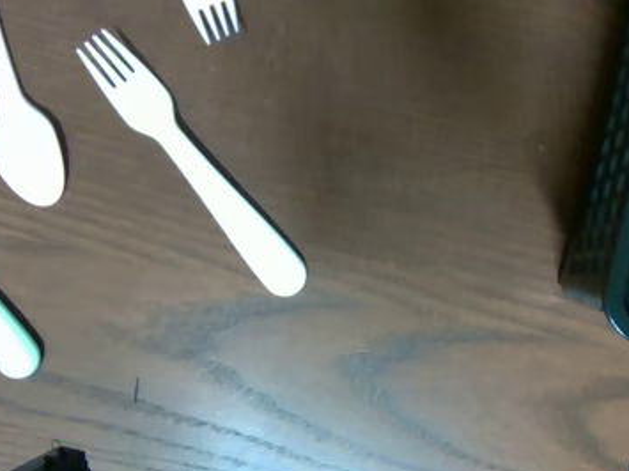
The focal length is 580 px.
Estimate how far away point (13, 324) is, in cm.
28.9
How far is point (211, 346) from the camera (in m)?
0.297
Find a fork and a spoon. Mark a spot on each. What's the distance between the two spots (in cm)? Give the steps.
Fork: pixel (139, 96), depth: about 29.2 cm
Spoon: pixel (23, 144), depth: about 29.0 cm
Difference across the image: about 6.3 cm
Depth difference = 29.2 - 29.0 = 0.2 cm
Straight-line distance = sqrt(difference across the image^2 + depth difference^2) = sqrt(6.3^2 + 0.2^2) = 6.3 cm
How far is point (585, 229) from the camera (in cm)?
28.3
